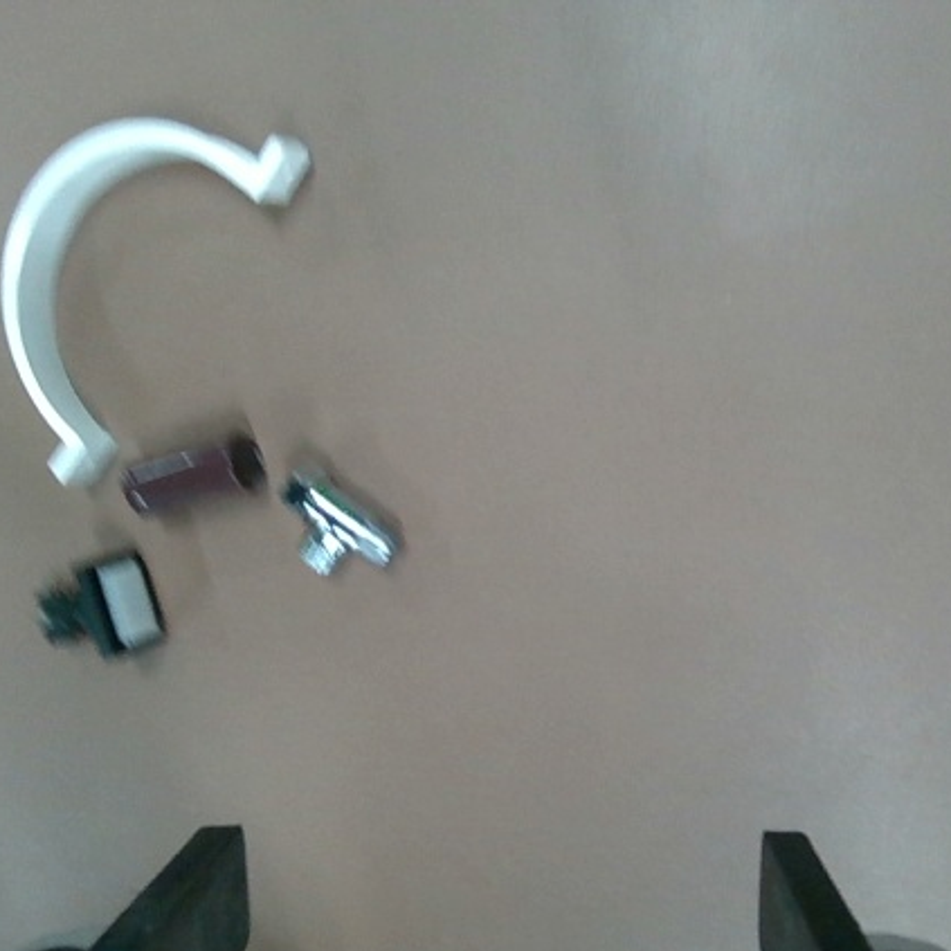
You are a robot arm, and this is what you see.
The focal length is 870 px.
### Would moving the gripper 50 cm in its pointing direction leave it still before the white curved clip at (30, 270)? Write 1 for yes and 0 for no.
0

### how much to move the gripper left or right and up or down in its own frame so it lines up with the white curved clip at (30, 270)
25 cm left / 17 cm up

